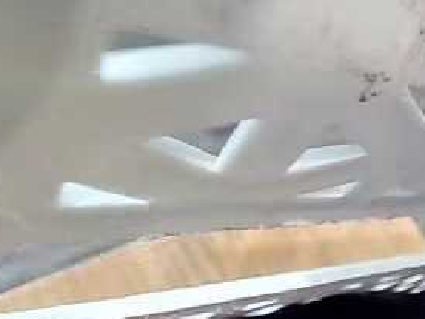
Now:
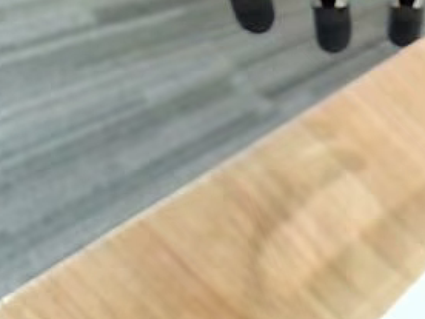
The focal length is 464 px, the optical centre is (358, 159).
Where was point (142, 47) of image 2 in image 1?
hidden
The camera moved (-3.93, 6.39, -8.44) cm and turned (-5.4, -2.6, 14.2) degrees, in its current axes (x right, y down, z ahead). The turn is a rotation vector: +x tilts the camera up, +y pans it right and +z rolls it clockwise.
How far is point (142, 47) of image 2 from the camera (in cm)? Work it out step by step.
In image 1: hidden, so can't triangulate
Depth by eye ~ 71.3 cm
